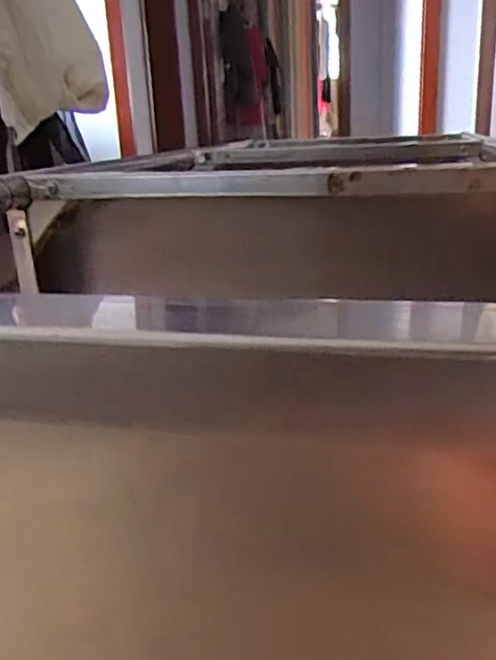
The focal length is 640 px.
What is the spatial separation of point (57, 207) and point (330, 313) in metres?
0.246

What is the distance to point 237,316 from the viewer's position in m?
0.563

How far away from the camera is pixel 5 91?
121.2cm

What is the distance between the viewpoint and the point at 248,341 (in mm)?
572

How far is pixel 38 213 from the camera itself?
0.464 m

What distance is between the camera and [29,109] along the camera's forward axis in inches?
49.94

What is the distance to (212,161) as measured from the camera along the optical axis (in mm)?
792

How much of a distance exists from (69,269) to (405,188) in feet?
0.905

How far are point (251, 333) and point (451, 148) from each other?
34.2 centimetres

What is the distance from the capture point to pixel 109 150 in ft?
9.017

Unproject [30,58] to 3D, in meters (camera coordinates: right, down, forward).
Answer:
(-0.411, -0.516, 1.243)

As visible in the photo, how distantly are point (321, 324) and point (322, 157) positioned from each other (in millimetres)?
282

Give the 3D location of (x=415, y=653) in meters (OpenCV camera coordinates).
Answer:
(0.173, 0.334, 0.649)

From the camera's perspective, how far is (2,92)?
1.207 metres

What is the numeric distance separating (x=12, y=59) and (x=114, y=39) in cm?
157.1

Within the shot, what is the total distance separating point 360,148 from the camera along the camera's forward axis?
76.7cm

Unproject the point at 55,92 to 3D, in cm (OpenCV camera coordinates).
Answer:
(-37.9, -47.0, 129.2)
